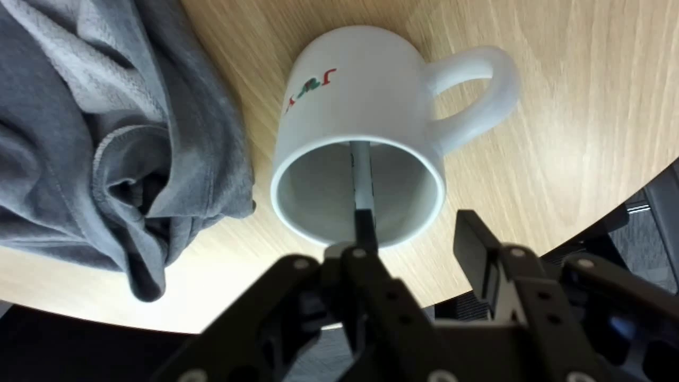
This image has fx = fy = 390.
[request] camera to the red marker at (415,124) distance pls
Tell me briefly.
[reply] I'd need a view that shows the red marker, and this one doesn't.
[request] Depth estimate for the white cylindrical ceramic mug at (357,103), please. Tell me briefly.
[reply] The camera is 7.3 inches from the white cylindrical ceramic mug at (357,103).
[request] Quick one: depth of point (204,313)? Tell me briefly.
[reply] About 20.2 inches.
